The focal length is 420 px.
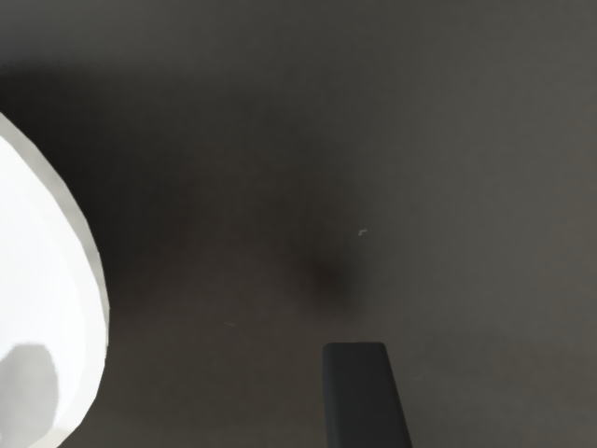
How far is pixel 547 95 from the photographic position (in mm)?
72

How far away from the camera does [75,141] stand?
2.94 inches

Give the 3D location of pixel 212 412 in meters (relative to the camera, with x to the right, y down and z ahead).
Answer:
(-0.021, 0.046, 0.102)

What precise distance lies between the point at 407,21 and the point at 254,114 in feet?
0.10

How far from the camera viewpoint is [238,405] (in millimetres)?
101

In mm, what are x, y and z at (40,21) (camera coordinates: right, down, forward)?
(-41, -32, 67)

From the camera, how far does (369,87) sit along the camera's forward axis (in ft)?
0.23

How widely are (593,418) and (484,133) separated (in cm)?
8.1

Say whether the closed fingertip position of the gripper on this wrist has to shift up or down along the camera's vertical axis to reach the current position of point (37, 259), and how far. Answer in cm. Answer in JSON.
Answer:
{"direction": "up", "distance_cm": 2.0}

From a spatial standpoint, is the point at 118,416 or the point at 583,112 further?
the point at 118,416

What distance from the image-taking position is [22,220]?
0.08m

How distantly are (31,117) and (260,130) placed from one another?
0.04 m

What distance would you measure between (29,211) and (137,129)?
0.081 ft

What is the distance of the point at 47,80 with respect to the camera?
7.0 cm

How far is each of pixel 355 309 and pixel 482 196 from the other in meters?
0.03

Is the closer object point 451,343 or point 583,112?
point 583,112

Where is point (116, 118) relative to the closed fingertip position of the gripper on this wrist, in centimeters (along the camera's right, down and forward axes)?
(-0.4, -4.5, -0.8)

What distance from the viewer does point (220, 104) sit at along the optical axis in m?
0.07

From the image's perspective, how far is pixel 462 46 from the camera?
6.9 centimetres

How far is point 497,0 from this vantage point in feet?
0.22

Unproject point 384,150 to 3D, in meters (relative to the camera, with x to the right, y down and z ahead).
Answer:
(0.015, -0.013, 0.076)

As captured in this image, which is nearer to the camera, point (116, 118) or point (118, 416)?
point (116, 118)

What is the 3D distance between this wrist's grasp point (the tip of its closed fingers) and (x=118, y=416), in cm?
3.4
